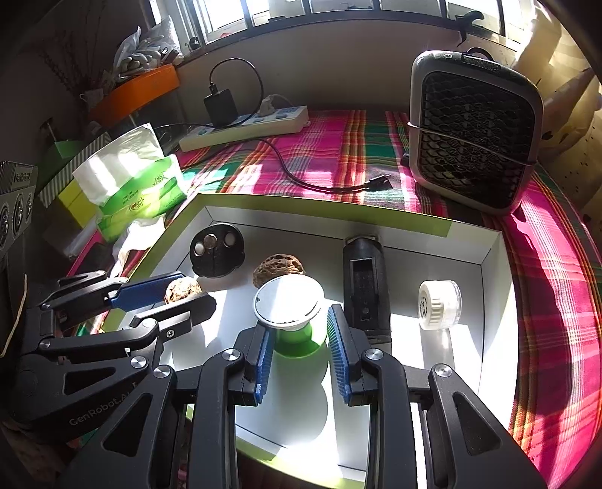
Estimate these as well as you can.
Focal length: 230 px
Is the point at (x=298, y=59) farther from the camera than the point at (x=297, y=444), or is it the other way around? Answer: the point at (x=298, y=59)
what is distance of the point at (x=306, y=374) to the camera
Use inches. Answer: 5in
between the point at (x=296, y=205) and the point at (x=482, y=332) which is further from camera Answer: the point at (x=296, y=205)
Measure the point at (x=298, y=59) to the point at (x=297, y=444), straight line. Use inches. Answer: 22in
